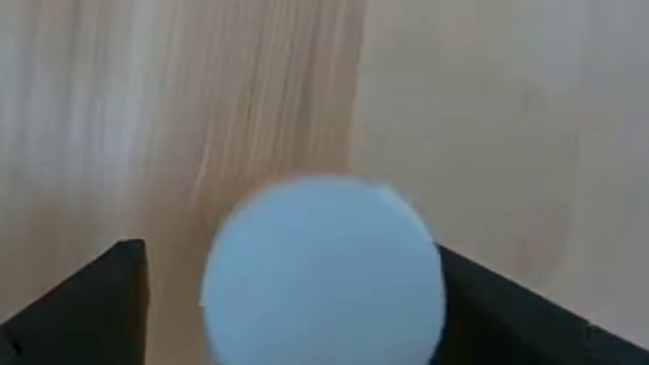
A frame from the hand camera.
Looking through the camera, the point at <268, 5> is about 5.3 in away.
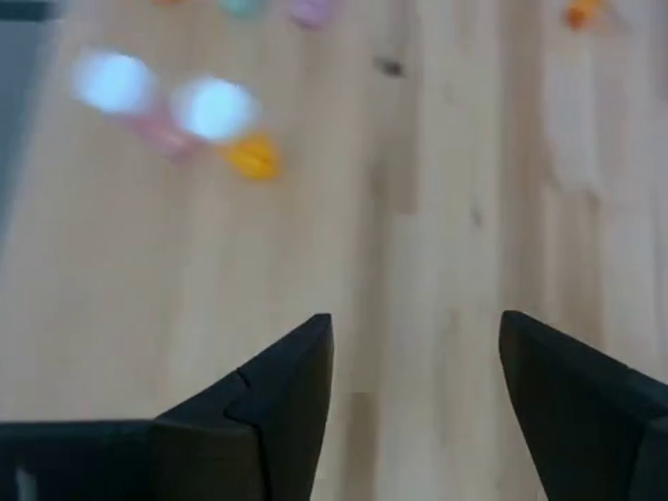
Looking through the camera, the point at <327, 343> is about 3.7 in away.
